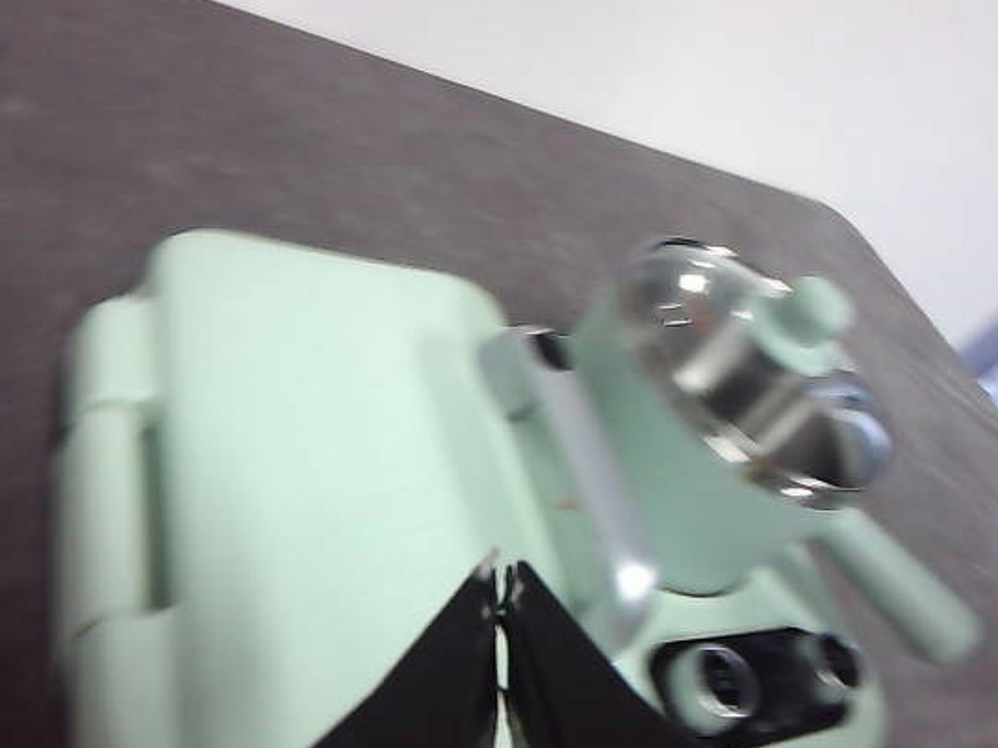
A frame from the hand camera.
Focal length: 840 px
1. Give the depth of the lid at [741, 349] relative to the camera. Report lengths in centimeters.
~37.5cm
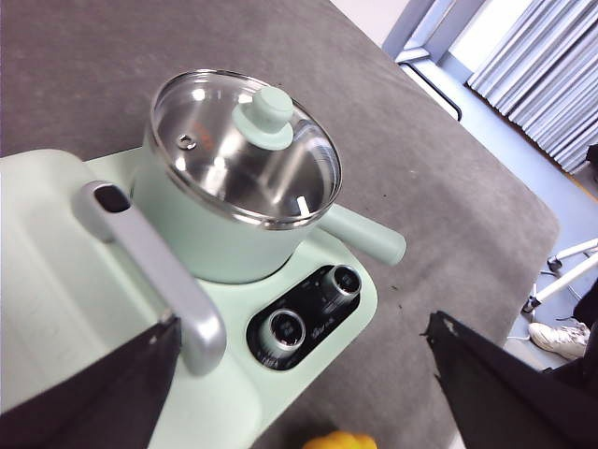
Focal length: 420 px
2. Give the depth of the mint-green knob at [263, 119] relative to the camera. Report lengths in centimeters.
~30.5cm
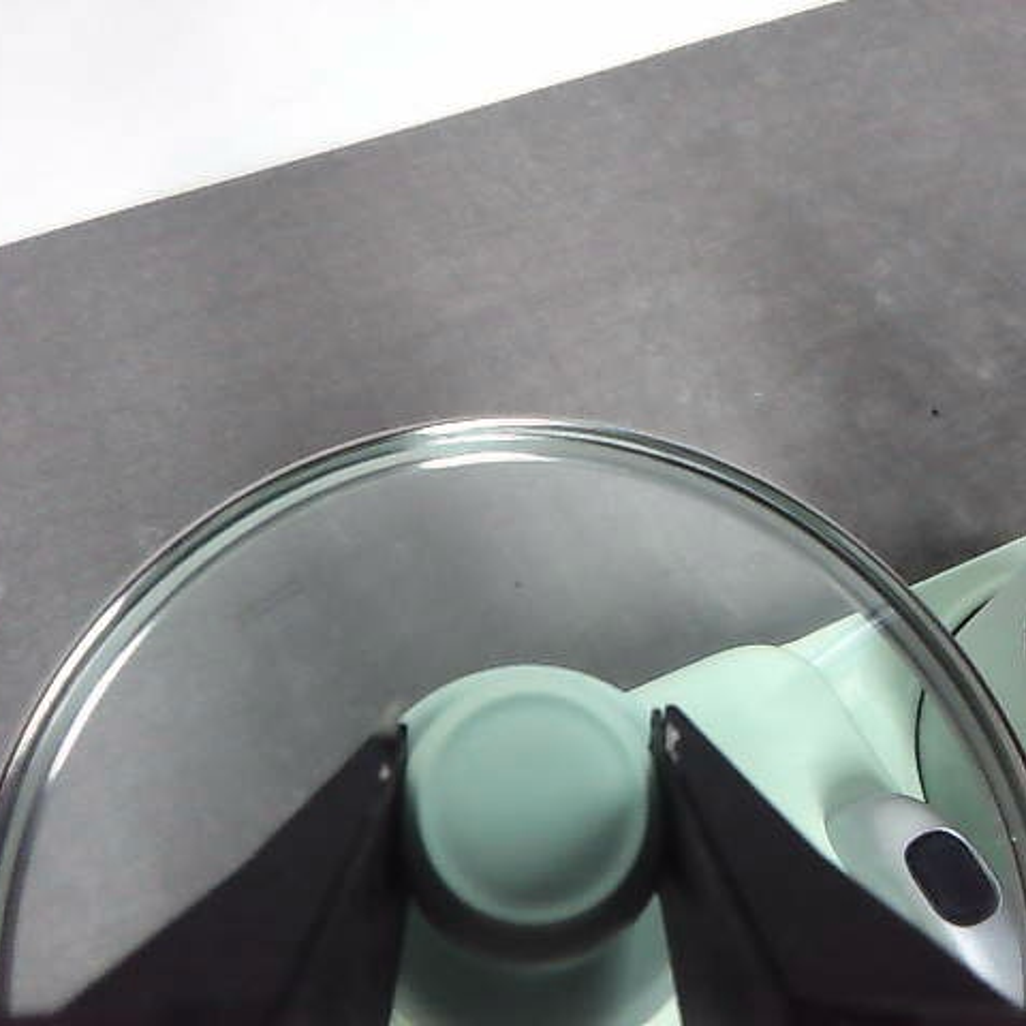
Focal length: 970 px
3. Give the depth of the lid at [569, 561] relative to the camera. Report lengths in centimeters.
~41.7cm
